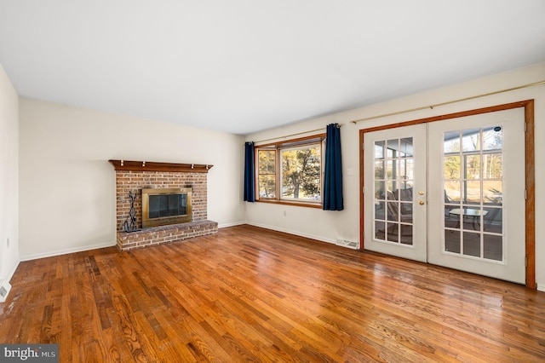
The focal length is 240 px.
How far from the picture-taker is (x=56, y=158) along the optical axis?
3.86m

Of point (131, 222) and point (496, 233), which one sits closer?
point (496, 233)

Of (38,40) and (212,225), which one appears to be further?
(212,225)

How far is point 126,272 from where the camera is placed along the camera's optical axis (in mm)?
3105

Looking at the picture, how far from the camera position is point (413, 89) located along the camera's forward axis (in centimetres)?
332

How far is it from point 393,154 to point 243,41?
282 cm

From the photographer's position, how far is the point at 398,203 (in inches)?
146

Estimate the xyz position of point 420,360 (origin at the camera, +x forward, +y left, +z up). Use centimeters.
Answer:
(158, -98, -119)

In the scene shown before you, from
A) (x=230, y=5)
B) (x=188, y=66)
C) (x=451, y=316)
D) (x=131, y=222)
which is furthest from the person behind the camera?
(x=131, y=222)

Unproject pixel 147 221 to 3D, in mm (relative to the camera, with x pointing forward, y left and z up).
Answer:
(4652, 2426, -770)

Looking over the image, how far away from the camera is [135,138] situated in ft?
15.2

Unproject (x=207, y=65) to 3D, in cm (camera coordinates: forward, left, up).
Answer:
(260, 71, 126)

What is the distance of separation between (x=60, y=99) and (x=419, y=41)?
4.80 metres

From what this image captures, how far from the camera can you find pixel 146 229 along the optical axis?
4453 millimetres

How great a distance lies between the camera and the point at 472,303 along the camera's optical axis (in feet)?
7.61

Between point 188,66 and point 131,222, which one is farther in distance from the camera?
point 131,222

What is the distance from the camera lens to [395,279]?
113 inches

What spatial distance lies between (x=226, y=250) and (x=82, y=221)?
99.5 inches

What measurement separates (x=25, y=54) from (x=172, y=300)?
2844 mm

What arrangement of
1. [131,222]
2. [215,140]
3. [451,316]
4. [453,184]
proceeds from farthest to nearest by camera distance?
[215,140] > [131,222] > [453,184] > [451,316]

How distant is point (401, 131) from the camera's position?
12.0ft

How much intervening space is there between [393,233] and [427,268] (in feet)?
2.20

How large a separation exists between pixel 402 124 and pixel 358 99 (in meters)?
0.77
